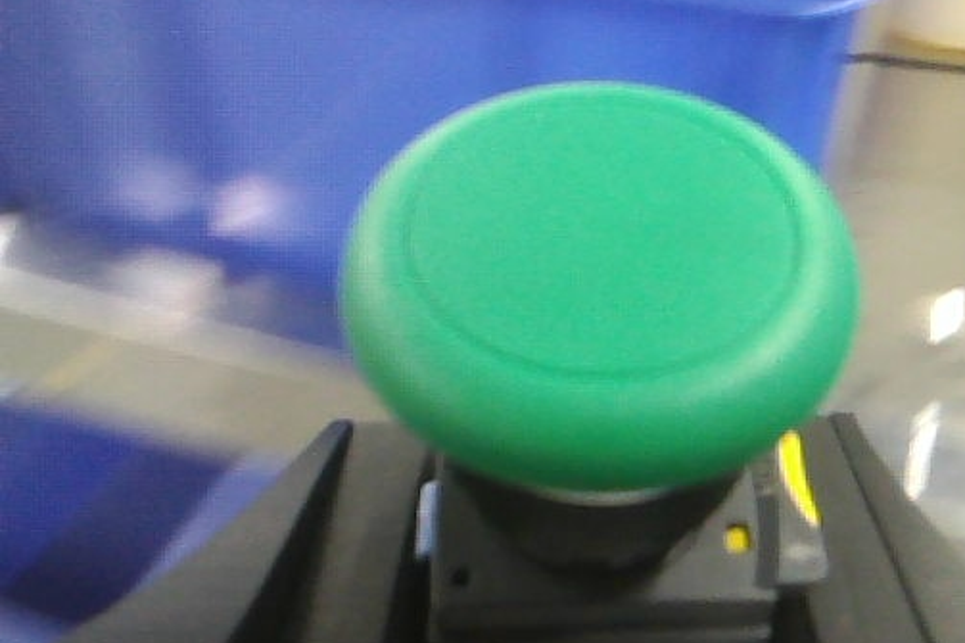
1. Planning a pinch grasp on the green-capped mushroom push button at x=599, y=281: how wide is it? Report lengths in cm. No need to be exact.
4
2. Is it the blue crate at x=240, y=8 or the green-capped mushroom push button at x=599, y=281 that's closer to the camera?
green-capped mushroom push button
